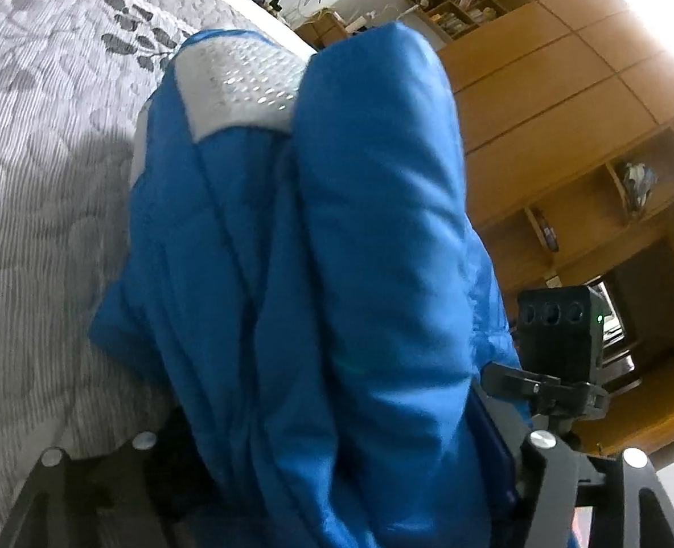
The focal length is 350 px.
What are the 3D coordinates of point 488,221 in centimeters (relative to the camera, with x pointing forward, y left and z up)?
(153.4, -71.5, 25.3)

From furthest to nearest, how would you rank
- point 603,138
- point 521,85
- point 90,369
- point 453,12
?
1. point 453,12
2. point 521,85
3. point 603,138
4. point 90,369

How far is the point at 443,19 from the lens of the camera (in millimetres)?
2202

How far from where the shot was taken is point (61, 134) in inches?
3.19

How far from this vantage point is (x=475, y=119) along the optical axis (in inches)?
62.98

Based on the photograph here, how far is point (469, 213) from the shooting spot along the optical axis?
1591mm

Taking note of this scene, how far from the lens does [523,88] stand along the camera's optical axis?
1.45 meters

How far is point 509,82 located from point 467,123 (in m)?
0.36

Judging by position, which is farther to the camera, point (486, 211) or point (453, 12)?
point (453, 12)

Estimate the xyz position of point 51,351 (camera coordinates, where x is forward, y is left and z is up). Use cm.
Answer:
(6.0, 6.7, -1.7)

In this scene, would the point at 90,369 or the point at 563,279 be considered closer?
the point at 90,369

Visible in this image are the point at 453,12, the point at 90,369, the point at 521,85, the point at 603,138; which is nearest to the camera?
the point at 90,369

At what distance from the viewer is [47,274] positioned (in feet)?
0.22

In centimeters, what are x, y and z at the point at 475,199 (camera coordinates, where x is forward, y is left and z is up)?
(157.5, -66.8, 36.6)

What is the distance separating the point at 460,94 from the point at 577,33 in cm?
86.6

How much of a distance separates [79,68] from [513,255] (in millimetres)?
1814

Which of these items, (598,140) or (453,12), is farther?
(453,12)

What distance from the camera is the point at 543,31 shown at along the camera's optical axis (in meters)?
1.38

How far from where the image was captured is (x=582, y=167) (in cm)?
127.7

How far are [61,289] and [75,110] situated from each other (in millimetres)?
69

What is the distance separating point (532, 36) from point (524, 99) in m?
0.48

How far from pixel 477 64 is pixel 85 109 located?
6.831ft

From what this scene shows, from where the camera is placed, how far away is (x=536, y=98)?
1.41m
